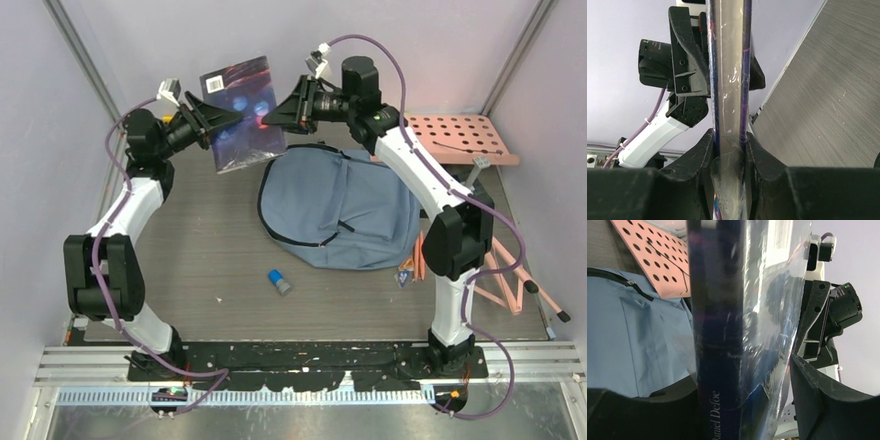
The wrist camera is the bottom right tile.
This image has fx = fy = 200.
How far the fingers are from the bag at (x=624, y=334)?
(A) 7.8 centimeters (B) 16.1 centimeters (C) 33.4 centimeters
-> (C)
